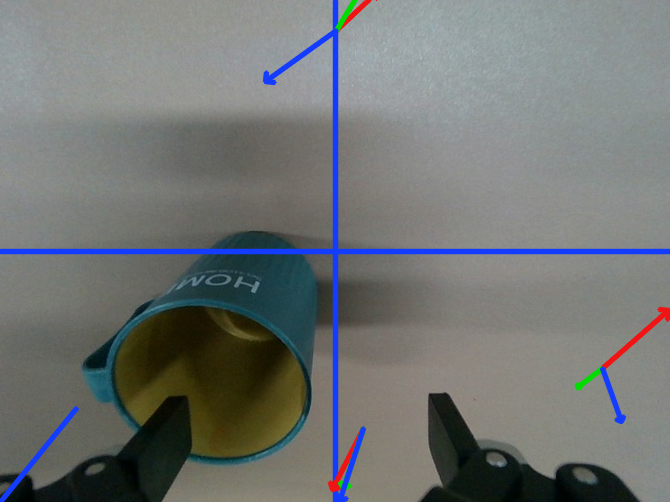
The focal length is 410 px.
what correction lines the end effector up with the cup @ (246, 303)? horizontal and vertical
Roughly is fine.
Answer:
left by 0.03 metres and up by 0.04 metres
